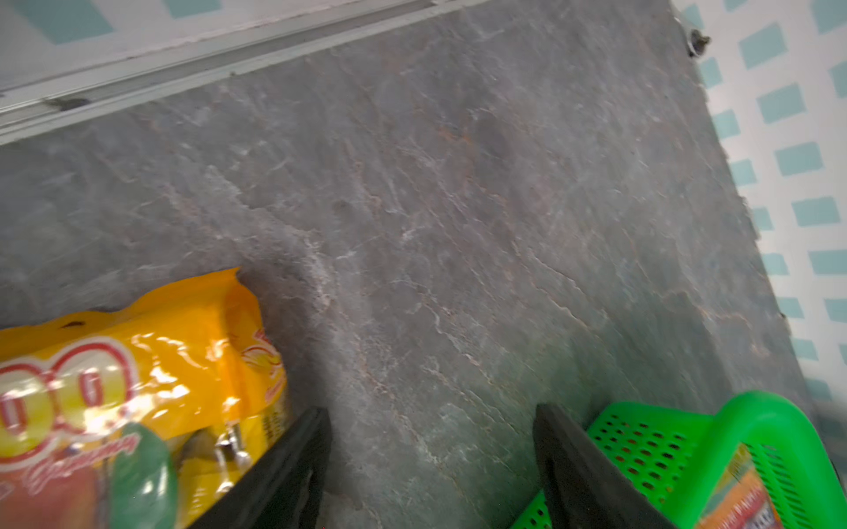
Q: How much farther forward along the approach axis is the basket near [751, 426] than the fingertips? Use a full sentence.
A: The remaining forward travel before the fingers are even with the basket near [751, 426] is 4.3 cm.
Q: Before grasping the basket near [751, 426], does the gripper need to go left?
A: no
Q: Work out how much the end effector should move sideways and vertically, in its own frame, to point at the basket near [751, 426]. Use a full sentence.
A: The sideways and vertical offset from the gripper's axis to the basket near [751, 426] is 17.8 cm right and 6.3 cm down.
